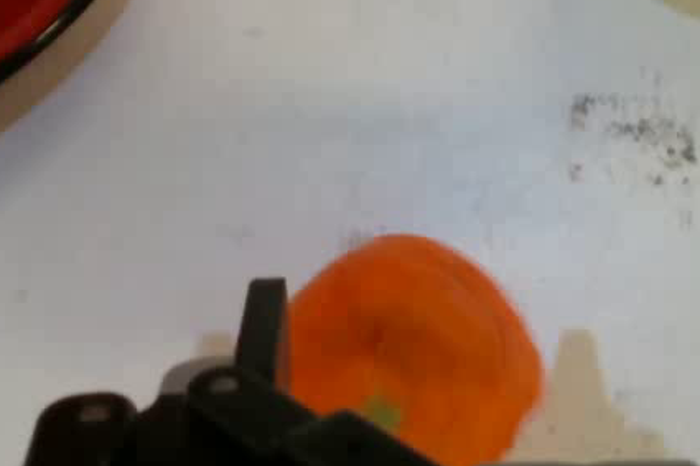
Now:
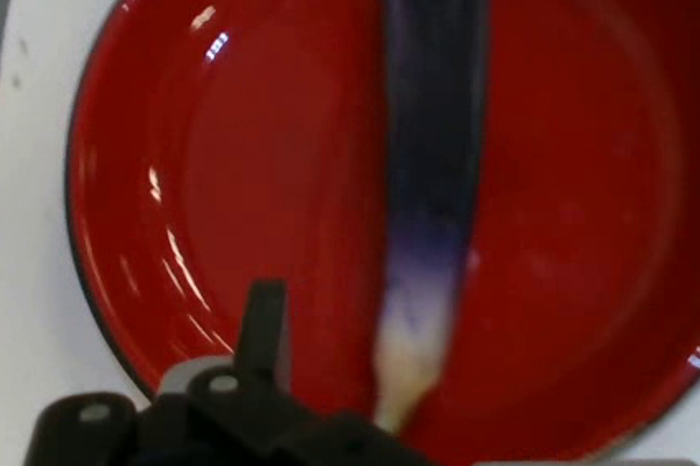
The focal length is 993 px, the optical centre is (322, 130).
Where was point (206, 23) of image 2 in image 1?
out of view
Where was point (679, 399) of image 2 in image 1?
[47, 38]
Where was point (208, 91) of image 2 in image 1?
out of view
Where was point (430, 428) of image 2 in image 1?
out of view
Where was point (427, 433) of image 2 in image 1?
out of view
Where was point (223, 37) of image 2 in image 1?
out of view
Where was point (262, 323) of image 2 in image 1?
on the gripper
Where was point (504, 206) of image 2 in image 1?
out of view
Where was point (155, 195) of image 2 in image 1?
out of view
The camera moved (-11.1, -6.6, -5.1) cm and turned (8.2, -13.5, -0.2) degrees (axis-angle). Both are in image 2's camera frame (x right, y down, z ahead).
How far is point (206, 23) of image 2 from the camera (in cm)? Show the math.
Same point in image 1: out of view, so can't triangulate
Depth by eye ≈ 39.8 cm
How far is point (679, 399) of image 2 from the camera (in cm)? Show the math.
Same point in image 1: (47, 38)
Lens distortion: small
Corrected for the turn = (47, 38) rotated by (-8.2, 13.5, 0.2) degrees = (289, 181)
Shift in x = 289 - 679 = -390 px
Pixels from centre = 289 - 322 = -33 px
Depth = (focal length * move right - pixels from centre * move ahead) / shift = (993 * (-11.1) - (-33) * (-5.1)) / (-390) = (-11022.3 - 168.3) / (-390) = -11190.6 / (-390) = 28.7 cm
